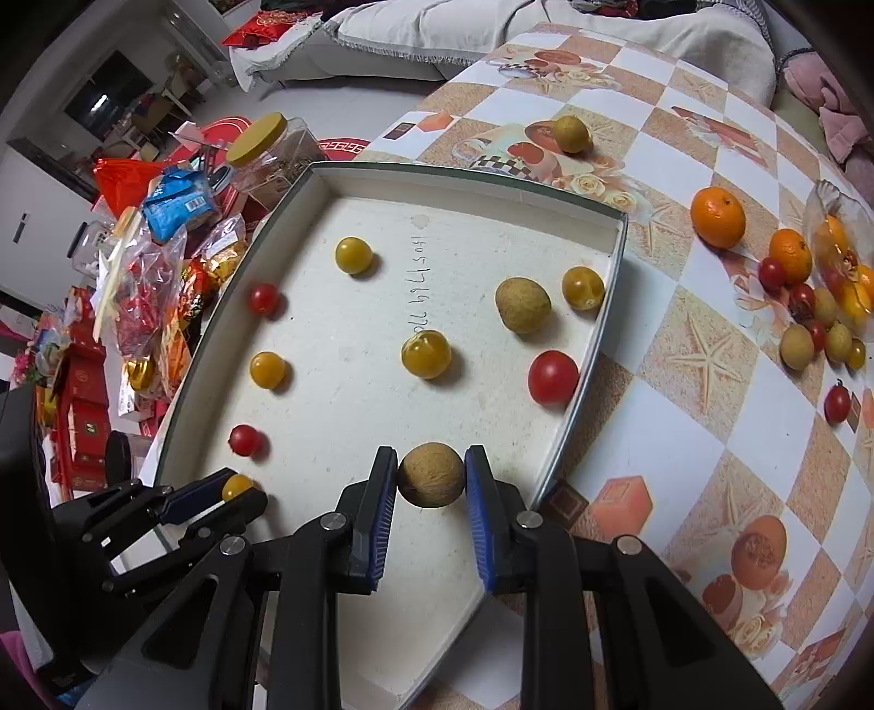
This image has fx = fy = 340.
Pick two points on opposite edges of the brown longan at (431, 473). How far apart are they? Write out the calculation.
Actual size ≈ 2.4 cm
Opposite edges: (431, 442), (431, 508)
Apparent size = 508 − 442 = 66 px
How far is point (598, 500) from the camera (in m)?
0.134
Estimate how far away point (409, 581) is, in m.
0.145
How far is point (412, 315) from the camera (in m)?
0.178
